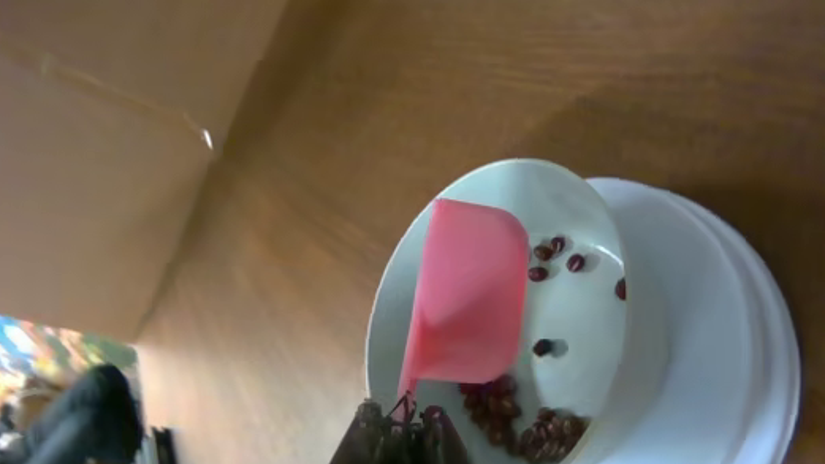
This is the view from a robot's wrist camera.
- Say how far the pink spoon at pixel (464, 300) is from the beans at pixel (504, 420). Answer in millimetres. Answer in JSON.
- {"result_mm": 115}
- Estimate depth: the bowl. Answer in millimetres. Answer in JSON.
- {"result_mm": 164}
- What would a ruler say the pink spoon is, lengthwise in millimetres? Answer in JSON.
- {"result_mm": 40}
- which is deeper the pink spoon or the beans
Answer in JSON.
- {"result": "beans"}
